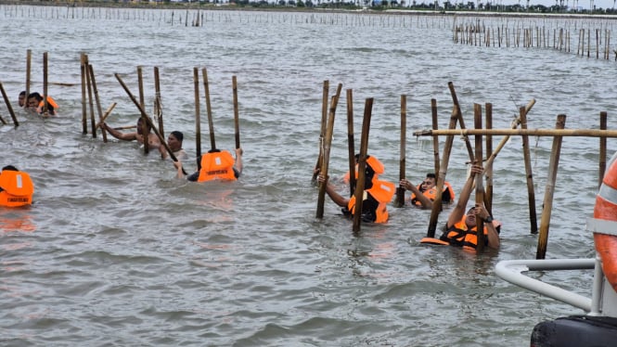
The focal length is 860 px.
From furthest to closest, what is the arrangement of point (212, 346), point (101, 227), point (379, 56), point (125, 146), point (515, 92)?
point (379, 56) → point (515, 92) → point (125, 146) → point (101, 227) → point (212, 346)

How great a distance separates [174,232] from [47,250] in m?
1.94

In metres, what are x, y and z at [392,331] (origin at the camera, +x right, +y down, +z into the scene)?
(0.90, 1.70, 9.23)

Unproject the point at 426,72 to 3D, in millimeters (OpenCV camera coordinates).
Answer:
(5303, -4531, 38750)

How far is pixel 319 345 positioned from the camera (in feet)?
29.1

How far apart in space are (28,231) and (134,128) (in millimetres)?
9542

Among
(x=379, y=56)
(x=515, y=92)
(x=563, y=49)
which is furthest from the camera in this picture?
(x=563, y=49)

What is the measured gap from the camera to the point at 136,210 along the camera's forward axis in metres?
14.1

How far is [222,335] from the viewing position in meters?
9.02

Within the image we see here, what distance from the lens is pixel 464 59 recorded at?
47094 millimetres

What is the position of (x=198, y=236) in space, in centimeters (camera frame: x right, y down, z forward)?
(-162, 92, 1266)

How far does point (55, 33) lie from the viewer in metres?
59.6

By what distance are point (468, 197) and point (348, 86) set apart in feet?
68.7

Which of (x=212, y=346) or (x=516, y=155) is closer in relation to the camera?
(x=212, y=346)

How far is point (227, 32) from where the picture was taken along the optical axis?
74.1 metres

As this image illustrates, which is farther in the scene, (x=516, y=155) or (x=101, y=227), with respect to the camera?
(x=516, y=155)

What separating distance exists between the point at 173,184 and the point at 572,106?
16568mm

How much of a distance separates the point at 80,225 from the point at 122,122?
11201mm

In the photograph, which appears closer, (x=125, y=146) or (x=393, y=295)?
(x=393, y=295)

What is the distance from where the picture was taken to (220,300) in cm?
1000

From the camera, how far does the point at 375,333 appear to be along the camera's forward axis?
9188 mm

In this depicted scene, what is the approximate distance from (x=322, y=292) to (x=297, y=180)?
6.77 meters

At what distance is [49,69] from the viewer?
3500 cm
